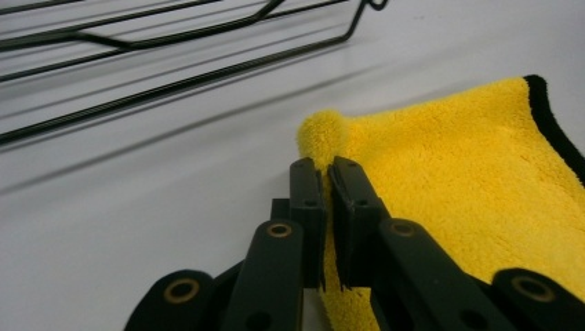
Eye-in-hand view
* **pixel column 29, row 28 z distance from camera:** 16.3 cm
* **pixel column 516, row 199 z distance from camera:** 13.9 cm
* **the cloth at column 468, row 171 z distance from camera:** 14.7 cm
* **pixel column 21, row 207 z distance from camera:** 12.3 cm
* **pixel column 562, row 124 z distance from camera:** 18.5 cm
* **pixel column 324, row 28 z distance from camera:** 19.4 cm
